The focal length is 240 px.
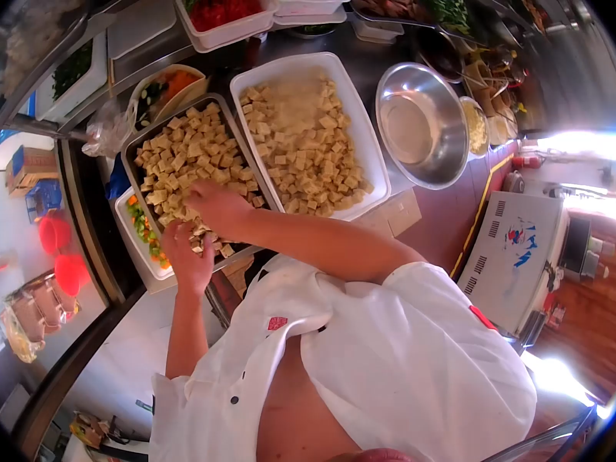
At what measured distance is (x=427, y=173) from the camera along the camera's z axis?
0.635 m

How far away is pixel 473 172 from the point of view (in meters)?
1.972

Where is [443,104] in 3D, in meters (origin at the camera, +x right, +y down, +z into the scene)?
(0.457, -0.412, 0.608)

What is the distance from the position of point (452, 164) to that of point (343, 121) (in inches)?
16.35

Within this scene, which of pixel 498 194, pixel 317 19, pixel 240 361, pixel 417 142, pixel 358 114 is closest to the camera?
pixel 240 361

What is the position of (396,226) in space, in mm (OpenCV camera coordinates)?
(668, -31, 1696)

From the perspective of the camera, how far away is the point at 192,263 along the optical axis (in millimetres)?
412

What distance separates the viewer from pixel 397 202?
1.656m

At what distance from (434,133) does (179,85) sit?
2.768 ft

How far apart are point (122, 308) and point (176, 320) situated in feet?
0.876

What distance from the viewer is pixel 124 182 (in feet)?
1.658

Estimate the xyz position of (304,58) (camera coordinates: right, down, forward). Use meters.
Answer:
(-0.004, -0.386, 0.427)

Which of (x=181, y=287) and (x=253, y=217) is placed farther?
(x=181, y=287)

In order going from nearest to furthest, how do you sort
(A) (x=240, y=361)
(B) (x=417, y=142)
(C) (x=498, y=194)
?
(A) (x=240, y=361) < (B) (x=417, y=142) < (C) (x=498, y=194)

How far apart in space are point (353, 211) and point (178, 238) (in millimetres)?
389

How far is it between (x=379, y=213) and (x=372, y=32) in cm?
125.1

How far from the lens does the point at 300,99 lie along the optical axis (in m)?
0.464

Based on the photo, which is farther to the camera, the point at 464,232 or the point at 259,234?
the point at 464,232

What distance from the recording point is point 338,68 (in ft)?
1.465

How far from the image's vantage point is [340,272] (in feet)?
1.125

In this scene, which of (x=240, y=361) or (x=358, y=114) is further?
(x=358, y=114)

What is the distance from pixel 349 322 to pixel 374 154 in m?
0.410

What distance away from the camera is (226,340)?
294 millimetres
